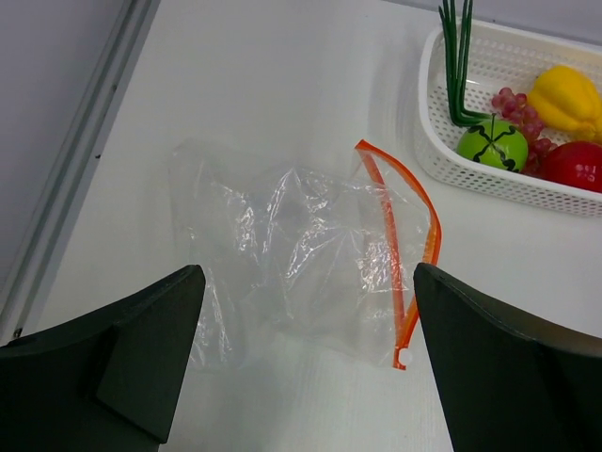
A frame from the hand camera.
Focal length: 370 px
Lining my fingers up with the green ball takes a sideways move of 222 mm to the right.
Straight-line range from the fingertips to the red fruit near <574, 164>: 444 mm.
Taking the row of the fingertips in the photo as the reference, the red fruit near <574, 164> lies above it.
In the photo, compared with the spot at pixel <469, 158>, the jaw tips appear lower.
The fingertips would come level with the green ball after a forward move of 278 mm.
